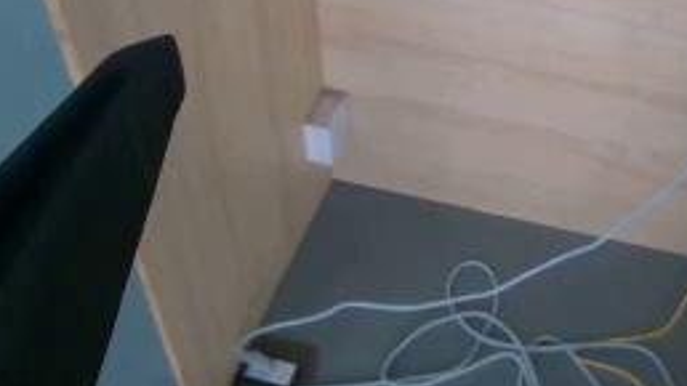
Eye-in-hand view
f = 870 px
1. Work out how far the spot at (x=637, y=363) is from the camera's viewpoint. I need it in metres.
1.17 m
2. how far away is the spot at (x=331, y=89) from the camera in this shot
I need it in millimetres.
1255 mm
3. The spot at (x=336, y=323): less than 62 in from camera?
yes
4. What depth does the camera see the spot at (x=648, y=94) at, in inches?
43 in
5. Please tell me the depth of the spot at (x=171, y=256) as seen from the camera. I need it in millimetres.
967 mm
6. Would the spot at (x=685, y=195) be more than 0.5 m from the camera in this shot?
yes
